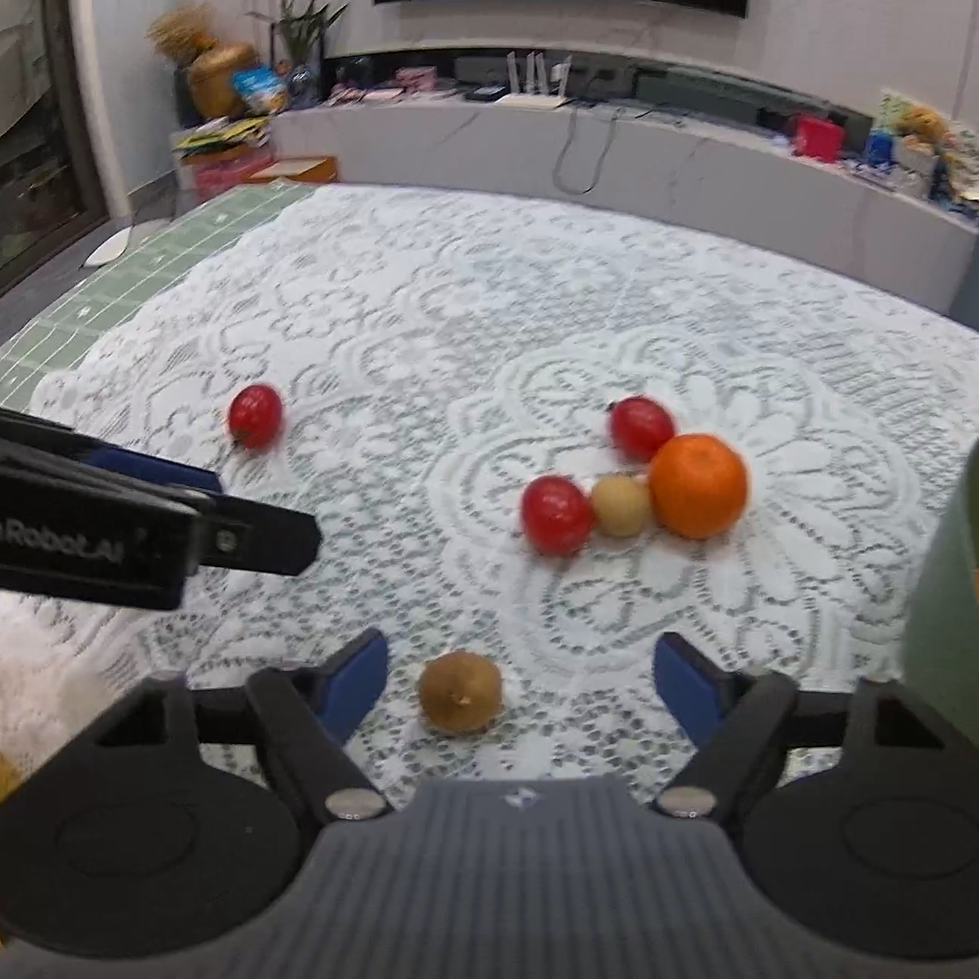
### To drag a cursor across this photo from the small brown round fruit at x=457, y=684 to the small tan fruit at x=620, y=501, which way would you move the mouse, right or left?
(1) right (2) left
1

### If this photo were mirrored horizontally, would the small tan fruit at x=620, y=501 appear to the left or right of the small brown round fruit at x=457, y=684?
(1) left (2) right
1

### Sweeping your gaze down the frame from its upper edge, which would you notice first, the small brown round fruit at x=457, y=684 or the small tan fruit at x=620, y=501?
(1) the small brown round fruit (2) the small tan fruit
2

